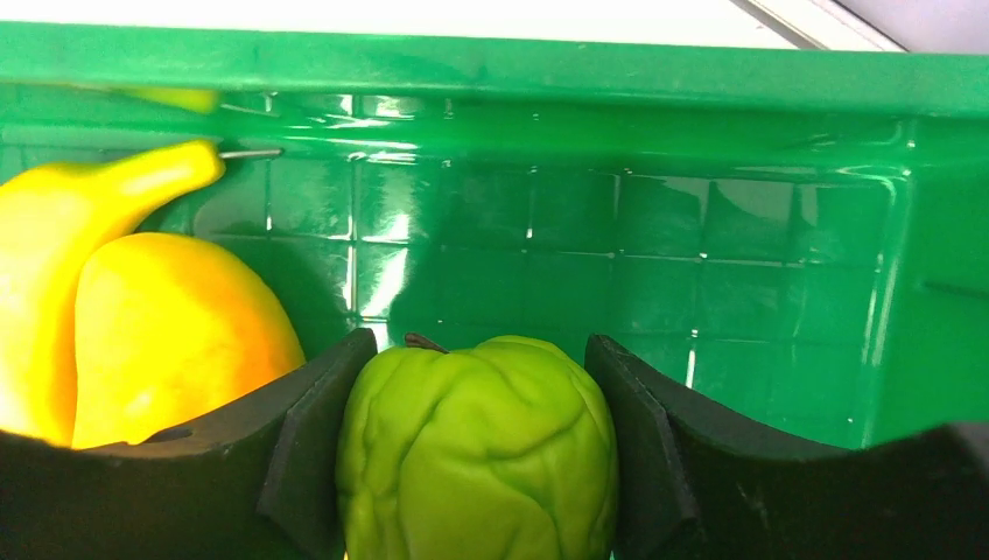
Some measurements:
Suppose you tipped the photo onto its side so its top edge faced right. Which of the banana or the wrinkled green lime would sit nearer the right edge?
the banana

Would a gripper starting at the right edge of the image have less or more risk of hitting the banana than one at the left edge?
less

Would pulling the banana to the left bring it closer to the centre of the photo?
no

Suppose the image is a map with north at the bottom. Is the banana north of the wrinkled green lime?
no

If you ran a tape measure from the lens to each object, which of the wrinkled green lime or the banana would give the larger reading?
the banana

